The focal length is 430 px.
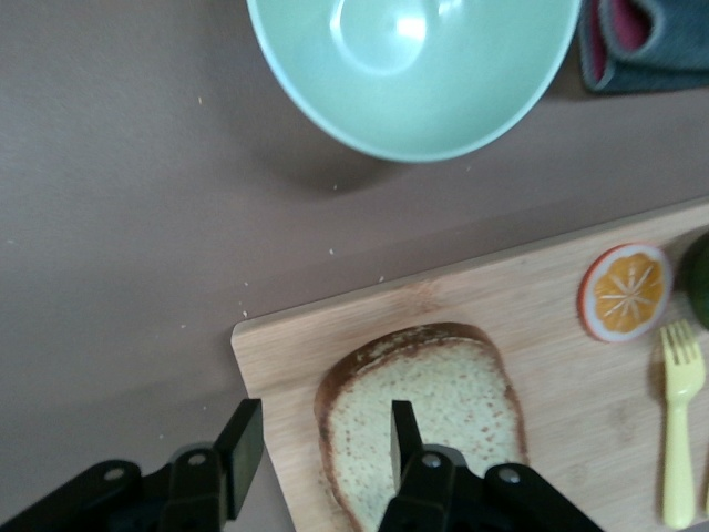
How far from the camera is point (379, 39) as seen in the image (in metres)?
0.188

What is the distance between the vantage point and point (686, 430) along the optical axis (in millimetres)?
275

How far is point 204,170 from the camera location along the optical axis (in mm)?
201

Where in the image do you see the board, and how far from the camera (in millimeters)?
(576, 389), 255 millimeters

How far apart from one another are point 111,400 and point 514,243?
0.231 m

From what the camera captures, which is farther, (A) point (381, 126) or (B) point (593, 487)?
(B) point (593, 487)

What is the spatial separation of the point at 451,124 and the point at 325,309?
4.14 inches

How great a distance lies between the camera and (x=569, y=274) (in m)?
0.233

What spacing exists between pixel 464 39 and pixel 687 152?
0.155 metres

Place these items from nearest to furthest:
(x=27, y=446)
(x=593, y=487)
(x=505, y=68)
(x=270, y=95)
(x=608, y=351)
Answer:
(x=505, y=68)
(x=270, y=95)
(x=27, y=446)
(x=608, y=351)
(x=593, y=487)

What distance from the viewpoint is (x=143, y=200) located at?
7.85 inches

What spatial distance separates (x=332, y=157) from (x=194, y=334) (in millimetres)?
114

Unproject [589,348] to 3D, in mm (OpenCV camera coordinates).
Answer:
(136, 47, 249)

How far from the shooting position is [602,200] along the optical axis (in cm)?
23.9

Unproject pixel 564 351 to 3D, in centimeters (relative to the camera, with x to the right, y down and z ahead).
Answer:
(12.0, 4.9, 24.6)

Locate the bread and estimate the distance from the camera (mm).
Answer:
(427, 422), 226 mm

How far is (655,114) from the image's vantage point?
0.233 m

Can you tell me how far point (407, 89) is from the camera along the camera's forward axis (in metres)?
0.192

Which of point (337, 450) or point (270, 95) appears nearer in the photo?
point (270, 95)
